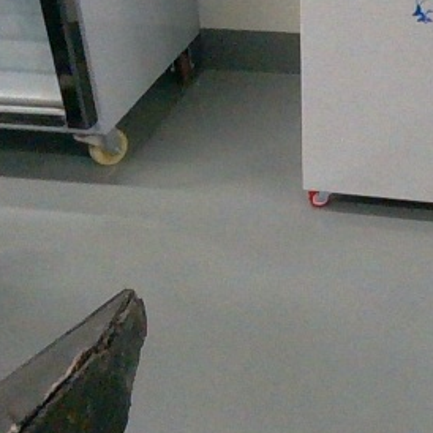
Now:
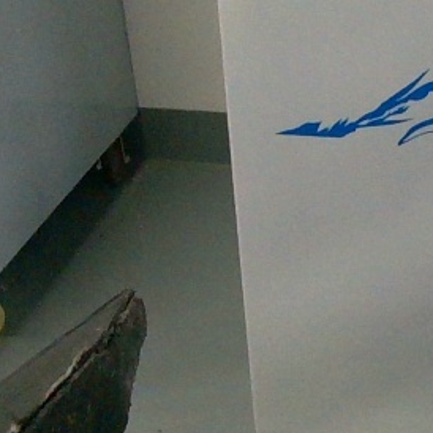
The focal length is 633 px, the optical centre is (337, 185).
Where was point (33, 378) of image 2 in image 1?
on the gripper
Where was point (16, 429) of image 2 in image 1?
on the gripper
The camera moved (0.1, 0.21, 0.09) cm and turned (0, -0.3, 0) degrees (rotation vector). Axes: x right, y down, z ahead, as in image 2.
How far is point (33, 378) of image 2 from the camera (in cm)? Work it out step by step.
Same point in image 1: it moves with the camera, so can't triangulate
Depth ~ 7.6 cm
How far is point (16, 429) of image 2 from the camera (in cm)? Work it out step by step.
Same point in image 1: it moves with the camera, so can't triangulate
Depth ~ 6.8 cm
